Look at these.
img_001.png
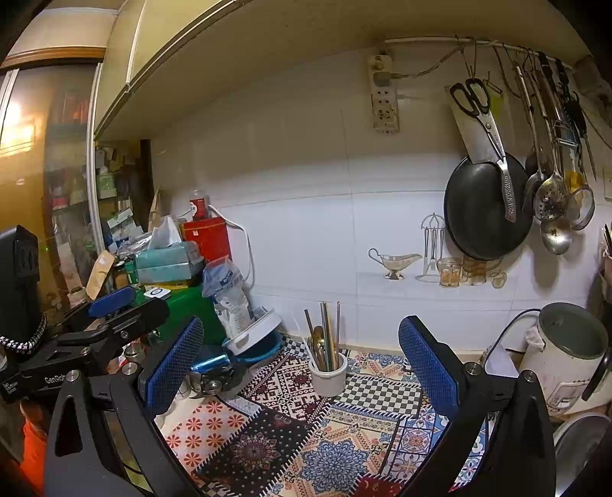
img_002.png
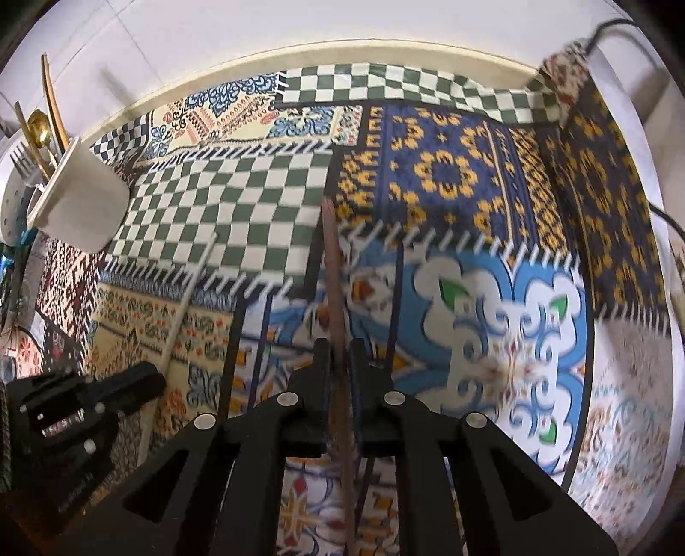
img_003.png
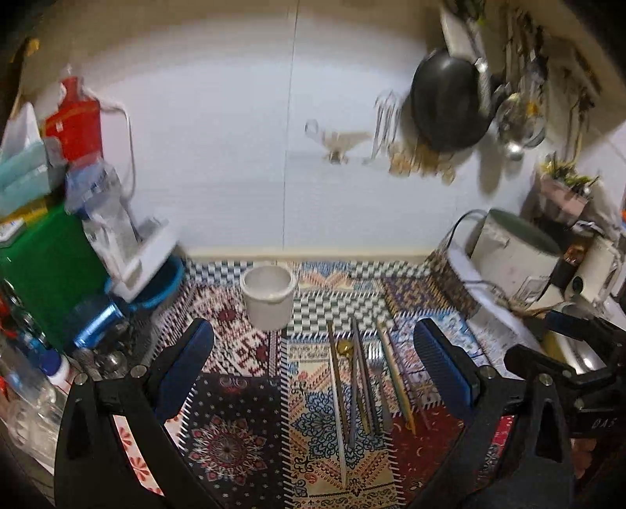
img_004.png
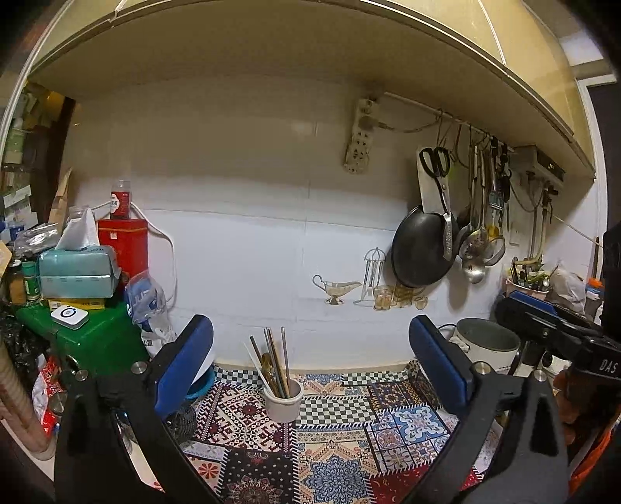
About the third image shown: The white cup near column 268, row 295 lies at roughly 0.358m from the camera.
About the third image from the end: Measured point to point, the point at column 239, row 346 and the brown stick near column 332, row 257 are 0.071m apart.
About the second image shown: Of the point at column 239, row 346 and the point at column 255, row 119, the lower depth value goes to the point at column 239, row 346.
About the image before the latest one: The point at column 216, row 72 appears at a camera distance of 0.322m.
